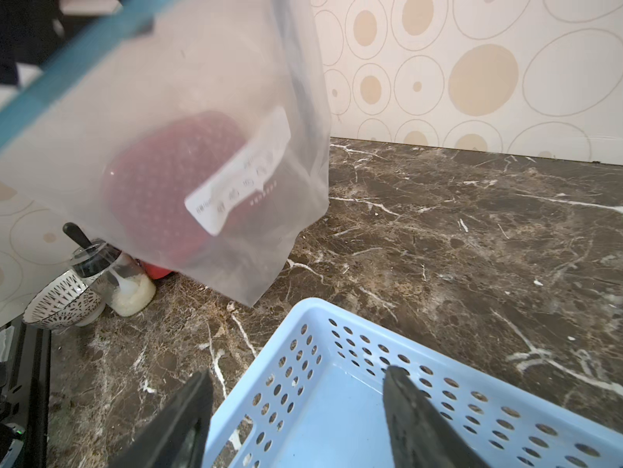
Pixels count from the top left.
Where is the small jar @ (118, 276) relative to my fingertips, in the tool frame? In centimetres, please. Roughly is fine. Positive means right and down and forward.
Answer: [-26, 14, 25]
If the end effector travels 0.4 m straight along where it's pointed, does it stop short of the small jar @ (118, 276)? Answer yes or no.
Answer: no
